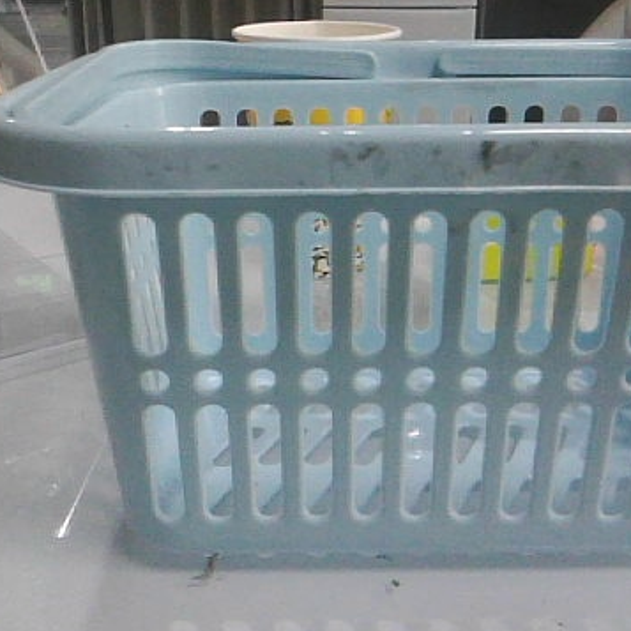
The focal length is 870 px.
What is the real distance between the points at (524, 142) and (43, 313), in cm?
42.1
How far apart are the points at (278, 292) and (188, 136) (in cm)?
6.5
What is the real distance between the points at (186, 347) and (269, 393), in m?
0.034
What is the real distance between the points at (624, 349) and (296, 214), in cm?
12.5
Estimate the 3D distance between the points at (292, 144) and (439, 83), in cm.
22.8
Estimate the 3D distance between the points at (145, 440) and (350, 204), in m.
0.120
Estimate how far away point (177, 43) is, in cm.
44.9
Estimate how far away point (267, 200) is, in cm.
28.0
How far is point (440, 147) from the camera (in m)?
0.253
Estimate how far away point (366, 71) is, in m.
0.458
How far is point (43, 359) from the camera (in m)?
0.530
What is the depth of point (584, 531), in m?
0.343
